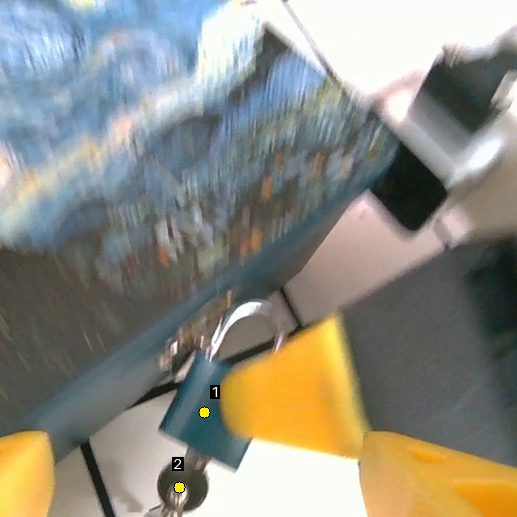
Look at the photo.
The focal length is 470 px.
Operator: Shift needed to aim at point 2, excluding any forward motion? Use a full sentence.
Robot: Aligning the claw with point 2 in the gripper frame takes 7 millimeters left and 39 millimeters down.
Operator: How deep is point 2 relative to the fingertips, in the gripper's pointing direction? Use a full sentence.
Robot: Along the tool axis, point 2 sits beyond the tool tip by 25 millimeters.
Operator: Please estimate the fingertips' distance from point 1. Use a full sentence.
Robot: From the end effector fingertips to point 1 it is 30 millimeters.
